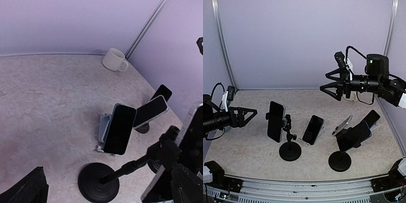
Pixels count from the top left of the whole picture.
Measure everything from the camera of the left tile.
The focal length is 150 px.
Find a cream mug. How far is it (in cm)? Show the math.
Location: (114, 59)
Opposite edges: (105, 54), (127, 69)
Size in pixels = sqrt((127 - 105)**2 + (69 - 54)**2) = 27 px
Physical size ~ 13.5 cm
Distance = focal length * physical size / size in pixels = 150 * 13.5 / 27 = 75.0 cm
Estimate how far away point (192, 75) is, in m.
0.744
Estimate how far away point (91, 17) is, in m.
0.616
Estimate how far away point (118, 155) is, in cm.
43.5
